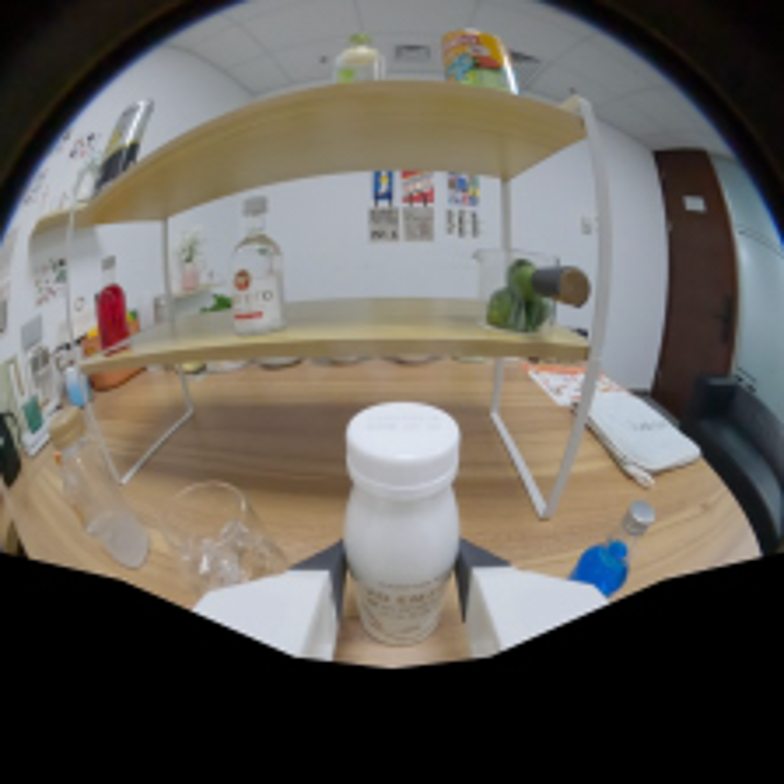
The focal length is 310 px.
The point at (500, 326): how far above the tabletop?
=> ~6.6 inches
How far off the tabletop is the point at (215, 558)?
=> ~2.9 inches
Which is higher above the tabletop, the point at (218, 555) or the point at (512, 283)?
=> the point at (512, 283)
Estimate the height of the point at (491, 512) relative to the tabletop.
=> ~0.0 inches
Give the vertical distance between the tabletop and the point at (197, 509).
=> ~2.6 inches
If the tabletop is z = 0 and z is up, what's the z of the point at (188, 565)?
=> ~2.7 inches
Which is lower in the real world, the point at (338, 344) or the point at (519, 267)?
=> the point at (338, 344)
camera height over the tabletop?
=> ~8.2 inches
